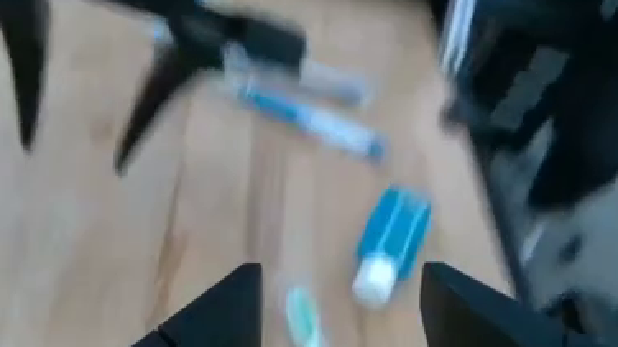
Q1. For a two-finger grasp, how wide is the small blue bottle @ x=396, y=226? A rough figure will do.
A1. 4cm

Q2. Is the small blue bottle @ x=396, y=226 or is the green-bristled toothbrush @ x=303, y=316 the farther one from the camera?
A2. the small blue bottle

